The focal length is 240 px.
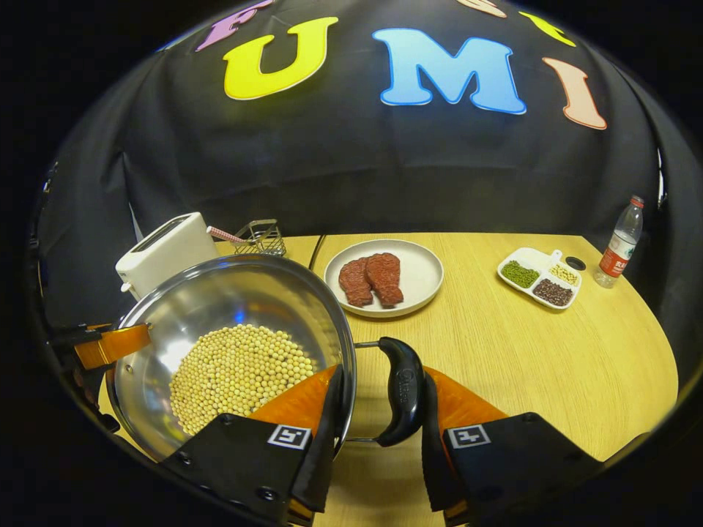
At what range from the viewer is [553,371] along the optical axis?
0.191m

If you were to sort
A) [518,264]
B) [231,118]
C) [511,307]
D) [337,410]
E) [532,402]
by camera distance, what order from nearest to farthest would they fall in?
[337,410]
[532,402]
[511,307]
[518,264]
[231,118]

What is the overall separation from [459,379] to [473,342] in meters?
0.069

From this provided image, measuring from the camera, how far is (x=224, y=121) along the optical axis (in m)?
0.445

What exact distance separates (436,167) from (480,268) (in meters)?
0.282

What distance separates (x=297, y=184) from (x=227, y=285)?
398 mm

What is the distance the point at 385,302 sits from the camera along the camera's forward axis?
1.131ft

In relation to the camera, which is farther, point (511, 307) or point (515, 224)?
point (515, 224)

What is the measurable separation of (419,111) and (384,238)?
35.6 cm

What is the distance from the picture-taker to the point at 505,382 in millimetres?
206

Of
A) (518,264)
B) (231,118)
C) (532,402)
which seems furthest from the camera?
(231,118)

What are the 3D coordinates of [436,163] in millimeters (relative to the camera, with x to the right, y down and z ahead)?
(190, -265, 471)

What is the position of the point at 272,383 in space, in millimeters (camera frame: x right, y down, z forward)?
(-74, 119, 176)

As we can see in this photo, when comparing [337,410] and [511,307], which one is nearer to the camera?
[337,410]

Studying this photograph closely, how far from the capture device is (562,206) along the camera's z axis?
440 mm

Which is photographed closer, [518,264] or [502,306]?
[502,306]

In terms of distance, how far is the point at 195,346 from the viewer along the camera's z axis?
0.699 feet

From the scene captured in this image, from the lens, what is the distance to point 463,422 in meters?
0.065

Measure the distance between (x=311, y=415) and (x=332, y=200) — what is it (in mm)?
546

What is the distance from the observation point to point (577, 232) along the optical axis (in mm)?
465

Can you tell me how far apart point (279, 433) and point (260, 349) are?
16.3 centimetres

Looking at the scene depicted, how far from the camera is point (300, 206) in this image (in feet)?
1.918

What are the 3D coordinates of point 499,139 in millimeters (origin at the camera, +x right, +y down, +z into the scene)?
(335, -339, 399)
